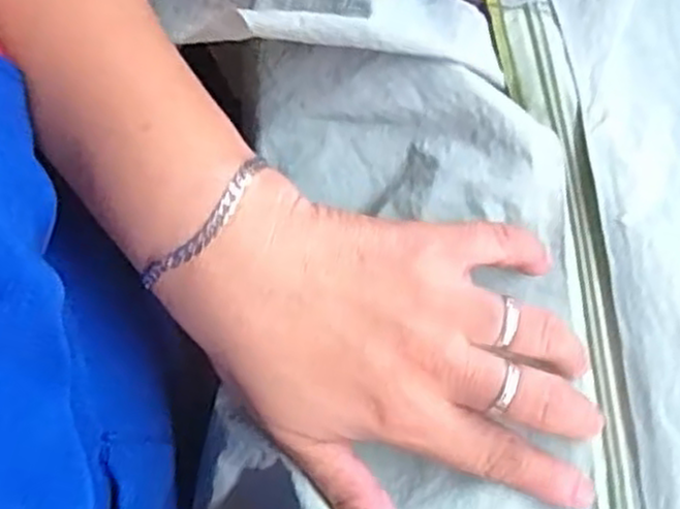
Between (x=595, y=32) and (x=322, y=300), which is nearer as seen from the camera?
(x=322, y=300)

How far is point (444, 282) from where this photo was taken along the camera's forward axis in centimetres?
25.7

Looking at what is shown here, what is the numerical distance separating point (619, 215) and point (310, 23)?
0.130 m

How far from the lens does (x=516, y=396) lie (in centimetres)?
25.4

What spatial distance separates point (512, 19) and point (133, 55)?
5.43 inches

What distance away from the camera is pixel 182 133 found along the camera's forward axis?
250mm

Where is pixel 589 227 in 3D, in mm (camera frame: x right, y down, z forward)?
(93, -10, 293)

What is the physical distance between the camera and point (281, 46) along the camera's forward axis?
311mm

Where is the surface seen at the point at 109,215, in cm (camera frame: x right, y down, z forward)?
(-7.3, -1.2, 25.6)

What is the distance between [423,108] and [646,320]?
113mm

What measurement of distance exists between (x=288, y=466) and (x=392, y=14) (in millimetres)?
161

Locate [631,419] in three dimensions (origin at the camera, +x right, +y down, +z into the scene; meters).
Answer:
(0.107, 0.061, 0.285)

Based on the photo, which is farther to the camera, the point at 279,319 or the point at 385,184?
the point at 385,184

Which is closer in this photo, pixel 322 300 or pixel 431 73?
pixel 322 300

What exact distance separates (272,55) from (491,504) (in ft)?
0.618

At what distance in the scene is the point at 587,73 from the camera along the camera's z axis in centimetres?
29.9

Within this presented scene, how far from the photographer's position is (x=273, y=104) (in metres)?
0.313

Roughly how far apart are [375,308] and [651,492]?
125 millimetres

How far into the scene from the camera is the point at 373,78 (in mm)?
294

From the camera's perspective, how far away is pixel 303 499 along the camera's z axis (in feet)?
0.896

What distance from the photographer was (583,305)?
11.51 inches
